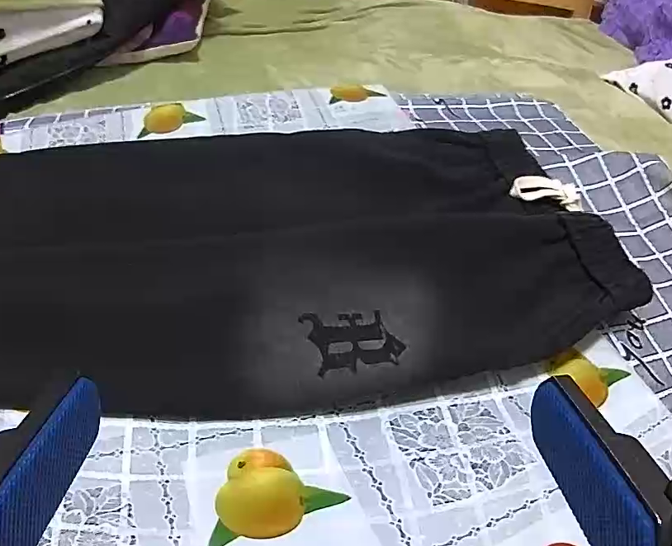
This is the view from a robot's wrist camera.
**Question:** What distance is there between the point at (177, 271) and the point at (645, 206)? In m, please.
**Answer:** Somewhere around 0.509 meters.

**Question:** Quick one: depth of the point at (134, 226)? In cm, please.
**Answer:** 43.8 centimeters from the camera.

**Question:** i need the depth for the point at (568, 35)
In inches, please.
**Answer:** Around 41.5 inches.

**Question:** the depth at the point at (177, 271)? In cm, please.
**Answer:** 38.7 centimeters or so.

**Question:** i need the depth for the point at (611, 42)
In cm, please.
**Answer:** I'd say 106.8 centimeters.

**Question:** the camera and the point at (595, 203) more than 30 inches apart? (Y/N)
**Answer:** N

